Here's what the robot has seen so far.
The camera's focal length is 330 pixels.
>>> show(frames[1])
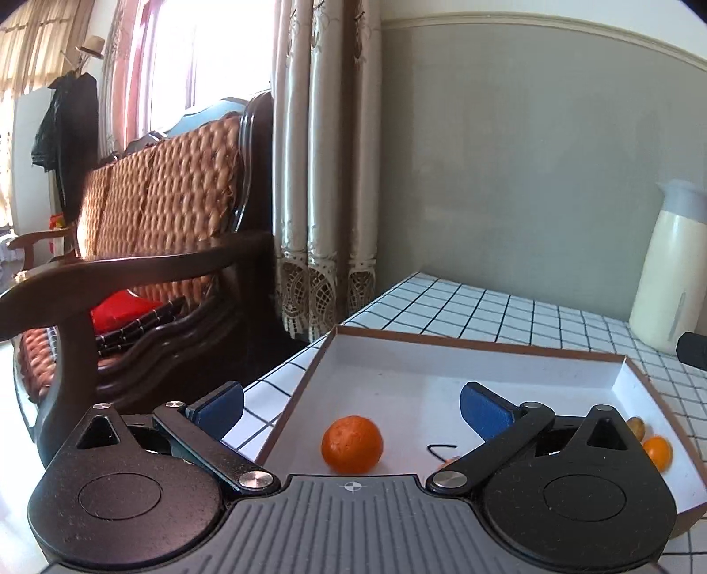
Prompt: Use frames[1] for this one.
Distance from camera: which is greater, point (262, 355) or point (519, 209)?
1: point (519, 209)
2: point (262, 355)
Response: 2

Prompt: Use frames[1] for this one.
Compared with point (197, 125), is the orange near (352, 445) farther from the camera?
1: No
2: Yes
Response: 1

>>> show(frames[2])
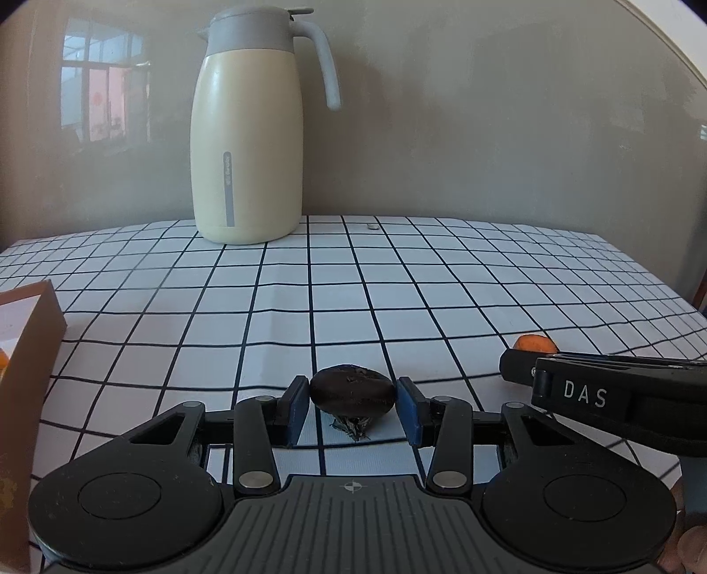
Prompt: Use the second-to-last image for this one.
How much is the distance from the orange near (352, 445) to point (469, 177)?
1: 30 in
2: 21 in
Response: 2

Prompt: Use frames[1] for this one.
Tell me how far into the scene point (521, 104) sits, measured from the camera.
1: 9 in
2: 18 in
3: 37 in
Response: 2

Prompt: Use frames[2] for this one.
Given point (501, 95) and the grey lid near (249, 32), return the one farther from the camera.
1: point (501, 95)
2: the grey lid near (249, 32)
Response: 1

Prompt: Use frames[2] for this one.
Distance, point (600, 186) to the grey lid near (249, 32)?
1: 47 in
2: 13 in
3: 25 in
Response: 3

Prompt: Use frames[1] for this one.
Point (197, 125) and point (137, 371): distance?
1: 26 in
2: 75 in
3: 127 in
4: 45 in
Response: 1

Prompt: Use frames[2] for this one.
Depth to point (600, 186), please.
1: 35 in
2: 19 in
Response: 2

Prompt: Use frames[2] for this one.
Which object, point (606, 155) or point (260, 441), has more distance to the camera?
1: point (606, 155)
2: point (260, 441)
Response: 1

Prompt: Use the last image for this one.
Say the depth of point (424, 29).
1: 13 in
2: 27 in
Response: 1

